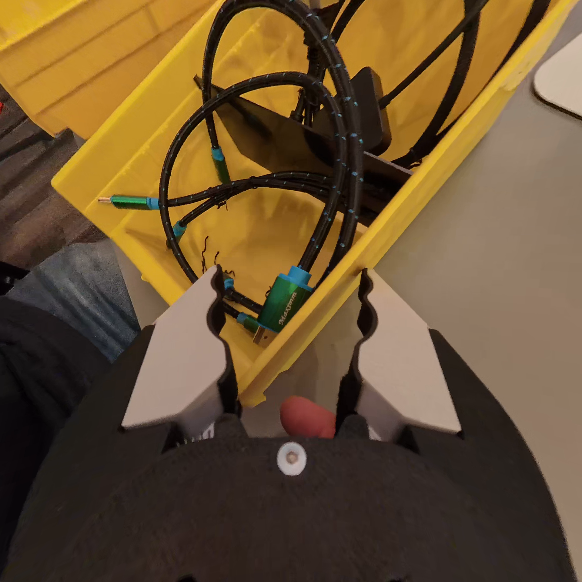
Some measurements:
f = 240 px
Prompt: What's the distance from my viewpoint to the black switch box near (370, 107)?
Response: 16.4 cm

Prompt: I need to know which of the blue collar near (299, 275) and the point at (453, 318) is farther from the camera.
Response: The point at (453, 318)

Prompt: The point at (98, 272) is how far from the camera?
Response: 30.7 cm

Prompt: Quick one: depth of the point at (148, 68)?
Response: 25.9 cm

